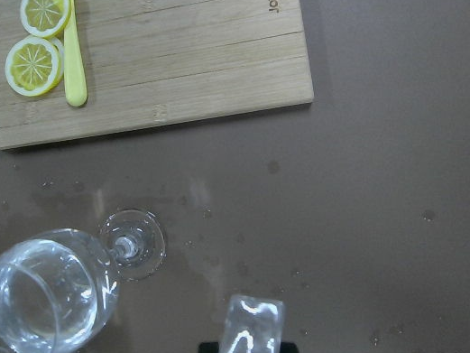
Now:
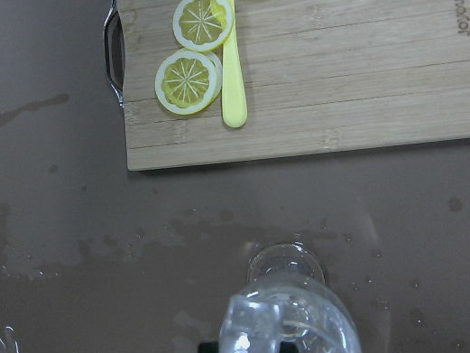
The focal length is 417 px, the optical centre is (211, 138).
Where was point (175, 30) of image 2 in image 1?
[22, 18]
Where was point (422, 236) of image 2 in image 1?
[246, 197]
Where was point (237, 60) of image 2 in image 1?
[77, 43]
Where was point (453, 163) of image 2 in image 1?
[271, 130]
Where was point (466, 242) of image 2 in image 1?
[283, 200]
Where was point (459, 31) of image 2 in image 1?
[270, 8]
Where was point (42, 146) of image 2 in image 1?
out of view
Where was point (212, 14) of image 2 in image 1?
[53, 2]
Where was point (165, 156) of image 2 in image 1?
[19, 136]
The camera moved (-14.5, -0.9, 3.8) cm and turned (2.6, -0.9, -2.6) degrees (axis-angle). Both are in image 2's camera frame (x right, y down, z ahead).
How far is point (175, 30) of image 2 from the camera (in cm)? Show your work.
Same point in image 1: (22, 18)
Lens distortion: small
Corrected for the turn = (22, 18) rotated by (-2.6, 0.9, 2.6) degrees = (37, 31)
Parallax in x = 37 - 175 = -138 px
Pixels from centre = 37 - 211 = -174 px
Depth = (focal length * move right - pixels from centre * move ahead) / parallax = (417 * (-14.5) - (-174) * 3.8) / (-138) = (-6046.5 - (-661.2)) / (-138) = -5385.3 / (-138) = 39.0 cm
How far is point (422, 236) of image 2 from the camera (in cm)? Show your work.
Same point in image 1: (246, 197)
Lens distortion: small
Corrected for the turn = (246, 197) rotated by (-2.6, 0.9, 2.6) degrees = (250, 218)
Parallax in x = 250 - 422 = -172 px
Pixels from centre = 250 - 211 = 39 px
Depth = (focal length * move right - pixels from centre * move ahead) / parallax = (417 * (-14.5) - 39 * 3.8) / (-172) = (-6046.5 - 148.2) / (-172) = -6194.7 / (-172) = 36.0 cm
